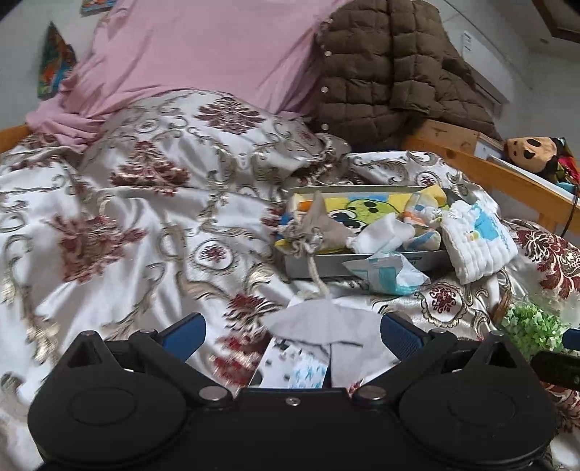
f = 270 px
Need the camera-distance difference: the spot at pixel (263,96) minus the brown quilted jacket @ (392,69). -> Approx. 234 mm
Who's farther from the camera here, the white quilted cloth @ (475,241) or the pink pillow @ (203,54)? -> The pink pillow
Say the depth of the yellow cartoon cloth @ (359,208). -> Approx. 528 mm
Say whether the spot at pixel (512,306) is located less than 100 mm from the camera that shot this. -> No
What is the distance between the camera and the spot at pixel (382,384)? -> Approx. 63 mm
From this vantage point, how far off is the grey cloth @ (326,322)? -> Approx. 234 mm
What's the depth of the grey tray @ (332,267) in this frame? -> Approx. 338 mm
